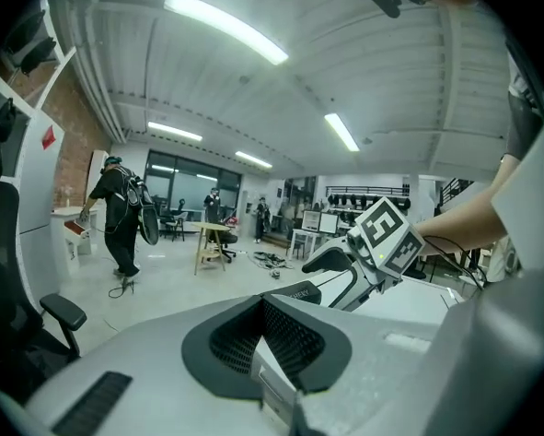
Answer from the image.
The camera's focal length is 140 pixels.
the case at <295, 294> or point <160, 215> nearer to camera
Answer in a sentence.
The case at <295, 294> is closer.
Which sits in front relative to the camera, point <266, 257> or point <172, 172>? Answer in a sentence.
Point <266, 257> sits closer.
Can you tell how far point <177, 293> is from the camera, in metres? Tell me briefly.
About 1.23 meters.
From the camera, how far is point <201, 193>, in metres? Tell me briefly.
Approximately 4.28 meters.
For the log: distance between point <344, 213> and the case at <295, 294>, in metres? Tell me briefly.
Somewhere around 3.60 meters.
